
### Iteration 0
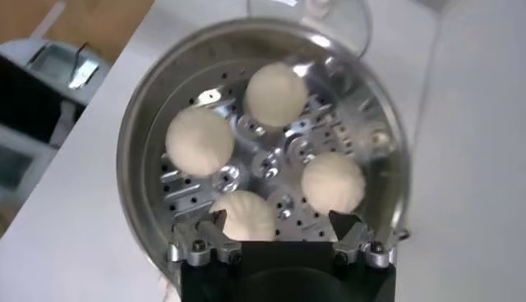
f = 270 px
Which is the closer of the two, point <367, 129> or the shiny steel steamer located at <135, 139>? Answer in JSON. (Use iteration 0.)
{"value": "shiny steel steamer located at <135, 139>"}
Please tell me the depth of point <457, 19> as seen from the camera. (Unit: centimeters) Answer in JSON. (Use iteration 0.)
{"value_cm": 67.1}

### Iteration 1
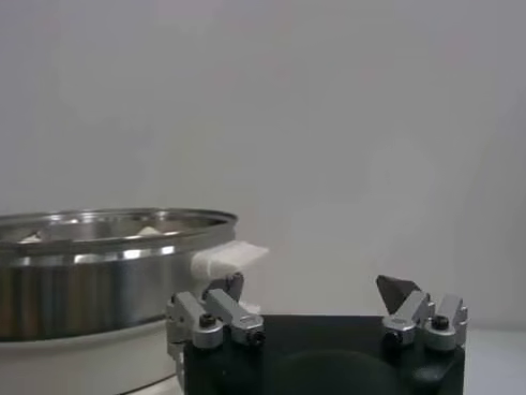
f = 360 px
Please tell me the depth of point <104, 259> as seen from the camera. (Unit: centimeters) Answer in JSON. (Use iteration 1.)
{"value_cm": 27.0}
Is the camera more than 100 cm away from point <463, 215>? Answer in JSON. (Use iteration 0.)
{"value": false}
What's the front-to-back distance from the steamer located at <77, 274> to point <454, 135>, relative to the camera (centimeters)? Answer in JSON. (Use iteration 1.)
{"value_cm": 29.1}
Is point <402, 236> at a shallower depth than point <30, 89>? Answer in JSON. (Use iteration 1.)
{"value": true}
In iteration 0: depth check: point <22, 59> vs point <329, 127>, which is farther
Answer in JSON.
{"value": "point <22, 59>"}
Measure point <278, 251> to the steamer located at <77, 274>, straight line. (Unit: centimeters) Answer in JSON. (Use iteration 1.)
{"value_cm": 41.4}
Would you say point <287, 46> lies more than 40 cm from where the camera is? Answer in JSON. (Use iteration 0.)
{"value": false}
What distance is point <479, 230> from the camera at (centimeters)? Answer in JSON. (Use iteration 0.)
{"value_cm": 54.1}
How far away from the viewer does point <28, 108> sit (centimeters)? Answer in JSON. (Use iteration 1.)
{"value_cm": 69.3}
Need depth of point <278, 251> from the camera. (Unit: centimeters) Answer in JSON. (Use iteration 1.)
{"value_cm": 64.4}
